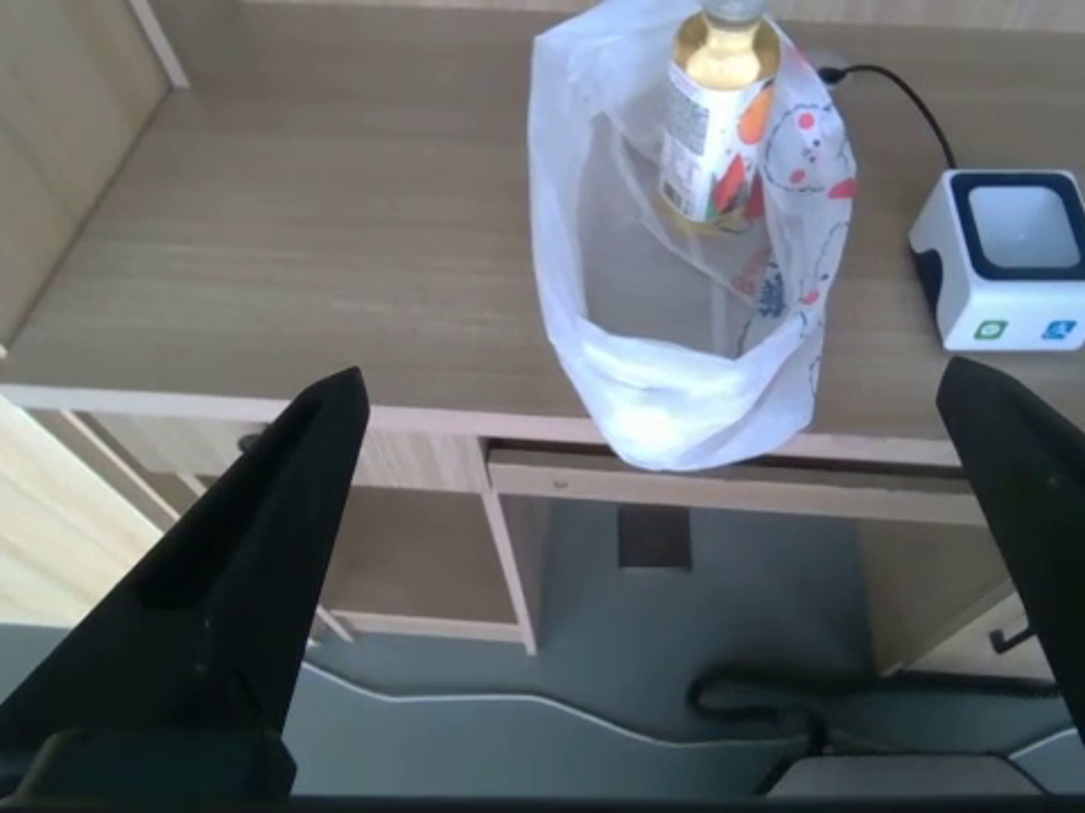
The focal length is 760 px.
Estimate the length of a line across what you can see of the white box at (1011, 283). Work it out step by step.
Physical size ≈ 12.1 cm
Opposite edges: (1011, 170), (1011, 348)
Size in the image = 348 - 170 = 178 px
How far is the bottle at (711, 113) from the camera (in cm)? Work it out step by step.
Physical size ≈ 6.5 cm
Opposite edges: (668, 109), (767, 119)
Size in the image = sqrt((767 - 668)^2 + (119 - 109)^2) = 100 px
Depth = focal length * physical size / size in the image = 760 * 6.5 / 100 = 49.4 cm
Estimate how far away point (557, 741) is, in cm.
103.0
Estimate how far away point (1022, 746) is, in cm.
103.1
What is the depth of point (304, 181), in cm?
59.8
